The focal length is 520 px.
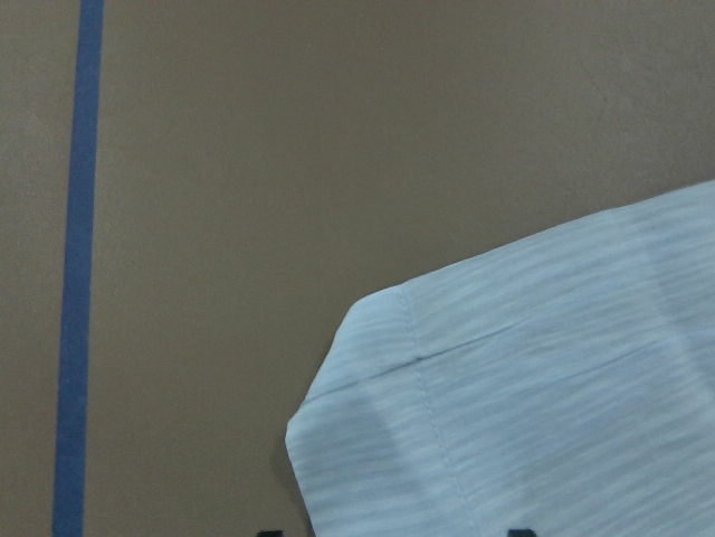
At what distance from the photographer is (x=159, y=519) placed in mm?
164

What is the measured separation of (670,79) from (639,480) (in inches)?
5.98

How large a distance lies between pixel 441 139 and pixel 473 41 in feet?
0.15

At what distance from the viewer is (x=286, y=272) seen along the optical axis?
0.19 meters

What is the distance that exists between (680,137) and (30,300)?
9.77 inches

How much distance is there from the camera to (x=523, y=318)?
0.583ft

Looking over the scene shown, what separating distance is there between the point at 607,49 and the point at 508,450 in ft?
0.53

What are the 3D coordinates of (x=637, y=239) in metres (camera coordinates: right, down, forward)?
(0.099, -0.011, 0.185)

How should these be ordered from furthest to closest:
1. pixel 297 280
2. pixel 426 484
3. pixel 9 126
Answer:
pixel 9 126 > pixel 297 280 > pixel 426 484

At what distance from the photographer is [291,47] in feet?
0.70

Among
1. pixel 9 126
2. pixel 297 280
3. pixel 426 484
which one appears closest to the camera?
pixel 426 484

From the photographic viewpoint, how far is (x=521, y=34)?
0.21 meters

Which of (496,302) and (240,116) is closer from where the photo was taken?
(496,302)

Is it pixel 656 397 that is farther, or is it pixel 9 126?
pixel 9 126

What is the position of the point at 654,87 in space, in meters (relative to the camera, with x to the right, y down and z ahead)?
(0.117, -0.072, 0.204)

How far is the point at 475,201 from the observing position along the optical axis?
0.630 feet

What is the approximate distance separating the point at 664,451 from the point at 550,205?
90mm

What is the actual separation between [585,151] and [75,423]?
20.6 cm

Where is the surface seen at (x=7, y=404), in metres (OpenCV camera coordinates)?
(-0.118, 0.045, 0.174)

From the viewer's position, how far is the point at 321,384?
0.562 ft

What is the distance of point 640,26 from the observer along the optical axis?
0.697 feet

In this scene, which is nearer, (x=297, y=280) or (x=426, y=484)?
(x=426, y=484)

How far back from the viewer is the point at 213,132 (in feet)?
0.66
